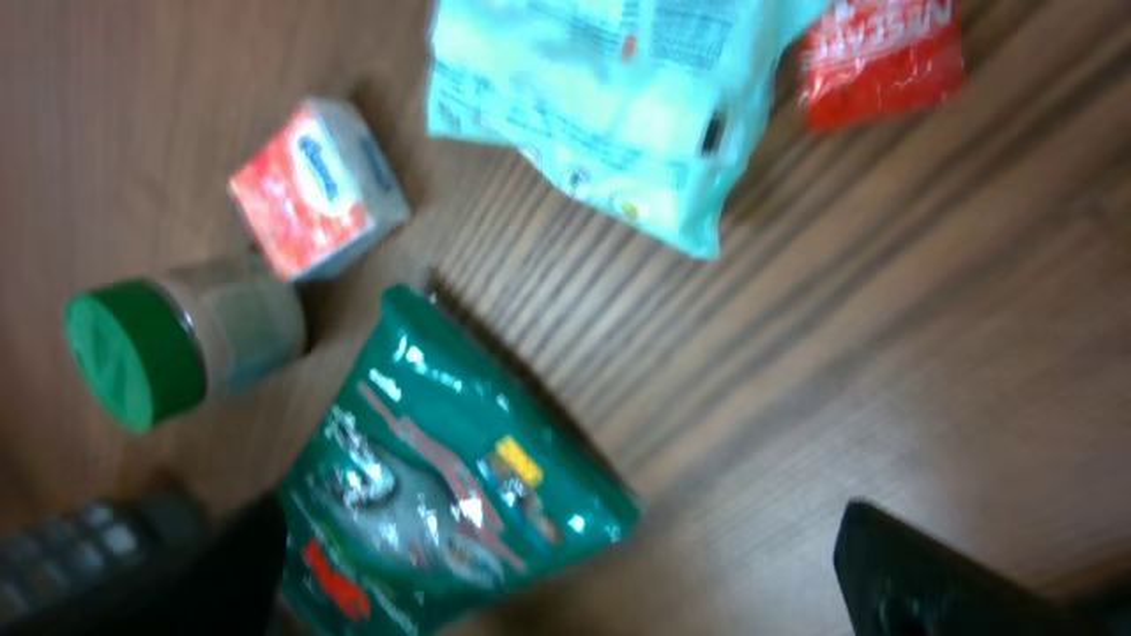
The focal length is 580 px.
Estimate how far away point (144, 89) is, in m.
0.31
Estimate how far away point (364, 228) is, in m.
0.23
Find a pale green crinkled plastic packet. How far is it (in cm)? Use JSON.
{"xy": [619, 87], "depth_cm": 15.2}
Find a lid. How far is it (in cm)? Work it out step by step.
Position in the image: (138, 361)
Edge pixels: (103, 289), (168, 416)
Size in the image = √((168 − 103)² + (416 − 289)²) = 143 px
True size ≈ 6.0 cm
Depth = focal length × true size ÷ size in the image = 580 × 6.0 ÷ 143 = 24.3 cm
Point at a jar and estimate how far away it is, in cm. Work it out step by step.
Position in the image: (179, 334)
Edge pixels: (163, 275), (216, 397)
Size in the image = √((216 − 163)² + (397 − 275)²) = 133 px
True size ≈ 6.0 cm
Depth = focal length × true size ÷ size in the image = 580 × 6.0 ÷ 133 = 26.2 cm
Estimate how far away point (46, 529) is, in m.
0.42
